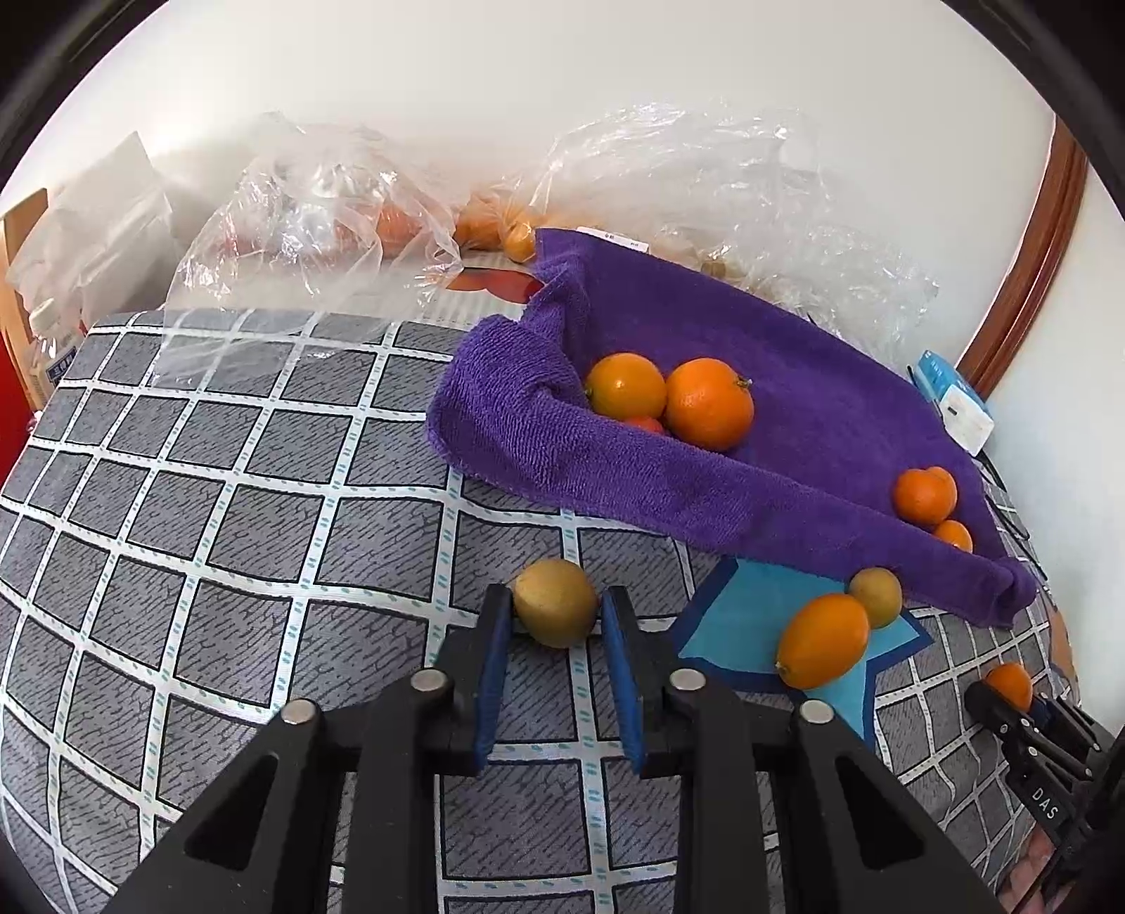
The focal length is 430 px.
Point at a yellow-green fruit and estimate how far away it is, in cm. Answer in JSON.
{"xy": [554, 598], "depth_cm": 11.1}
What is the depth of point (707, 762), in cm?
5.5
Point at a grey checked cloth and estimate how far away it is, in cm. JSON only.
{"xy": [247, 507], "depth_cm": 12.1}
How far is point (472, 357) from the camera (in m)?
0.137
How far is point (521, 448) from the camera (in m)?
0.139
